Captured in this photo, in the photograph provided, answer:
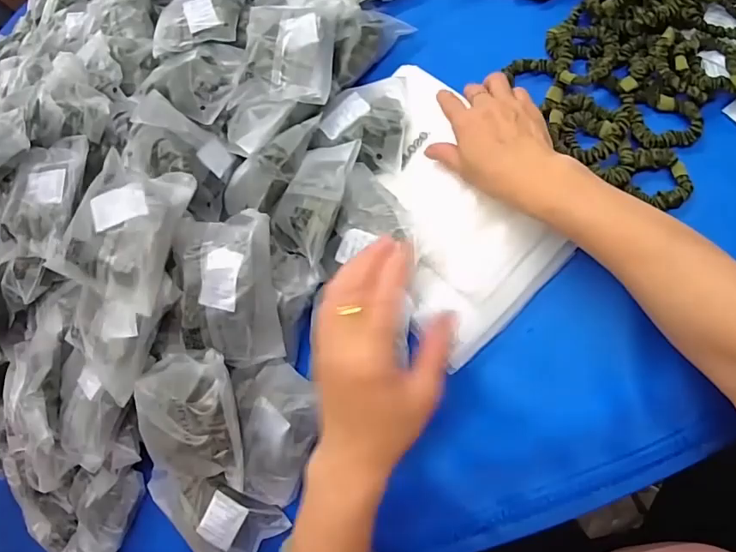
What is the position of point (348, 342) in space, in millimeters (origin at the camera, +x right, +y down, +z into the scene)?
(-12, 40, 312)

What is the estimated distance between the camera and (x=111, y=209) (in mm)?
398

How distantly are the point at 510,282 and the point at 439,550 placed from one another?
231 millimetres

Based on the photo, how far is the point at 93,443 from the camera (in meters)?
0.430

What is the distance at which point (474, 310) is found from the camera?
42.0cm

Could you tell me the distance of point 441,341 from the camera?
12.82 inches

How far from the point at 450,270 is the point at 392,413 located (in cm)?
16.4

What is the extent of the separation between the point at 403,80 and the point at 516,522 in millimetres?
412

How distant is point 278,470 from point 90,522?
26.9 centimetres

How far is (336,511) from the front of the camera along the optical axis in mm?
318

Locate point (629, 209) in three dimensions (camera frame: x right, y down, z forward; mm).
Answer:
(169, -44, 311)

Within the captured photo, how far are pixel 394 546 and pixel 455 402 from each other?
0.138 meters

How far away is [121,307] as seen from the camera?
399 mm

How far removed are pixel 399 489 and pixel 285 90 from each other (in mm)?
368

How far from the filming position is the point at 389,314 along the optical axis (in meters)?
0.307

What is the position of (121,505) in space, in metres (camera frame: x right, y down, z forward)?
(-0.272, 0.247, 0.488)

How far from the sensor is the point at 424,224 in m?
0.458

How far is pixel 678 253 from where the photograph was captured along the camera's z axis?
0.279 meters
